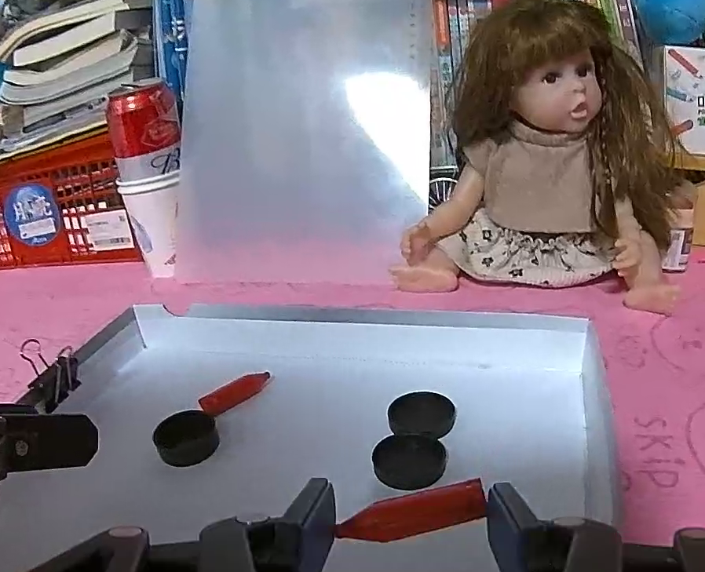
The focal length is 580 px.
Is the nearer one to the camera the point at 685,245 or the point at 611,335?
the point at 611,335

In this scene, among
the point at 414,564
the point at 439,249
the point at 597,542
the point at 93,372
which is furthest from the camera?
the point at 439,249

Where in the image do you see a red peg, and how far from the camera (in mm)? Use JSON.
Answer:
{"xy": [414, 517], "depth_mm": 141}

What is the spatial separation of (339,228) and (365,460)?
25.3 centimetres

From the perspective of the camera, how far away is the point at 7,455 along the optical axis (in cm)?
14.8

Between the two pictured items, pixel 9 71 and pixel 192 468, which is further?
pixel 9 71

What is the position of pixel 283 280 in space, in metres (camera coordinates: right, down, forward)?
(-0.058, -0.005, 0.490)

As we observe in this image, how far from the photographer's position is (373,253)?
0.476 m

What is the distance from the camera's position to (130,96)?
0.472m

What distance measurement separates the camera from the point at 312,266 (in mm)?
486

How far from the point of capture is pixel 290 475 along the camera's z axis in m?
0.260

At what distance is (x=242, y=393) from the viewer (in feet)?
1.046

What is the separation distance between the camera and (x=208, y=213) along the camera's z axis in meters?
0.504

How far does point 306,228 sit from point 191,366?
0.171 meters

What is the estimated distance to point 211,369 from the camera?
0.355 meters

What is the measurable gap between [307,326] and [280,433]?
80mm

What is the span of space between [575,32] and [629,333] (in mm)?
212

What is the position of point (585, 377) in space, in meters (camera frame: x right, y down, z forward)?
(0.124, 0.048, 0.293)
